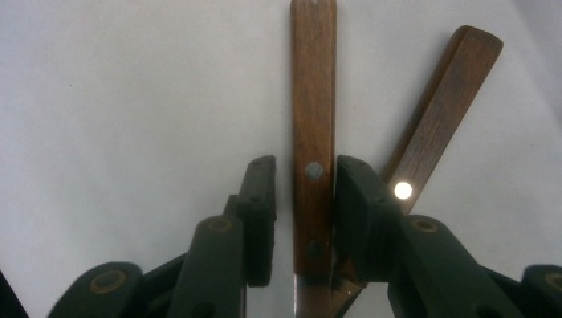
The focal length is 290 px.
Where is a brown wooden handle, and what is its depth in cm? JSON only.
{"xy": [306, 93], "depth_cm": 10.1}
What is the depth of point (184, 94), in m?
0.112
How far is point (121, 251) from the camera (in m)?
0.115
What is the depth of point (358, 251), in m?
0.073
